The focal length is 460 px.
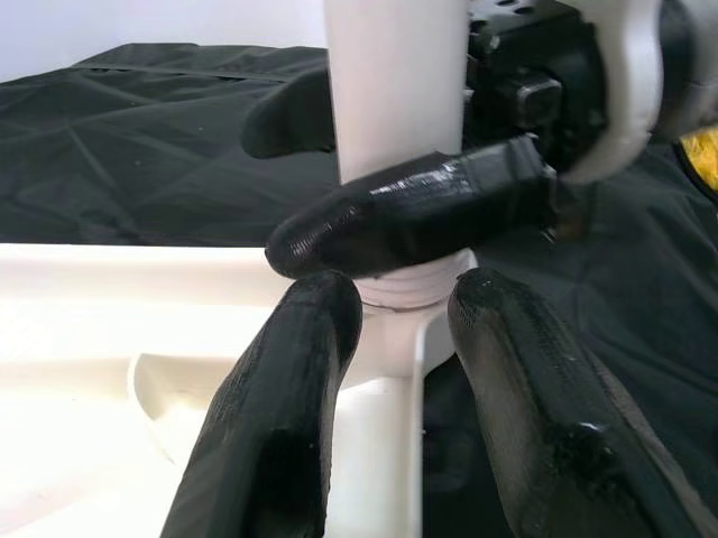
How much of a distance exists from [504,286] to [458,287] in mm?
13

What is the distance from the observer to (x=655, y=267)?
234mm

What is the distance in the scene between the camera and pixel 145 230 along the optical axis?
0.268 meters

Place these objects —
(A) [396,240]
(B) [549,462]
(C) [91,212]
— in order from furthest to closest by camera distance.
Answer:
1. (C) [91,212]
2. (A) [396,240]
3. (B) [549,462]

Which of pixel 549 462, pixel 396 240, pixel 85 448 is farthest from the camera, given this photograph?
pixel 85 448

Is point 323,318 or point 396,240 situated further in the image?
point 396,240

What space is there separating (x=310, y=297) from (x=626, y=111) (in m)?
0.106

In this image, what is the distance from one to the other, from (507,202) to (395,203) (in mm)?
29

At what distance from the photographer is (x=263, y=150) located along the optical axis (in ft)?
0.609

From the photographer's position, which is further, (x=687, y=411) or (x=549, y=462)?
(x=687, y=411)

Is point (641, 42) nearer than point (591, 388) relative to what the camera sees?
No

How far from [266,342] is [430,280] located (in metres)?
0.085

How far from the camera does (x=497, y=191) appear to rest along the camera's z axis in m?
0.112

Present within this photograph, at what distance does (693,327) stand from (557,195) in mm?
144

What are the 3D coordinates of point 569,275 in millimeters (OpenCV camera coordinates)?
(106, 3, 232)

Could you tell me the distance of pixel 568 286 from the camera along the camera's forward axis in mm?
228

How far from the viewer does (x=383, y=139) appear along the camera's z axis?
119 mm

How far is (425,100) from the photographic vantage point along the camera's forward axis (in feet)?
0.378

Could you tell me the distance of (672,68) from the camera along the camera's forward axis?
13.1 cm

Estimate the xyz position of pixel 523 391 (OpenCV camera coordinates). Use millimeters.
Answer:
(22, 17, 63)

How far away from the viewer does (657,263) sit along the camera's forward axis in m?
0.235

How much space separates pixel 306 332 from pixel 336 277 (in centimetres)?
2.4

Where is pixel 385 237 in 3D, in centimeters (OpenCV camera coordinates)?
(0.6, -0.8, 11.0)
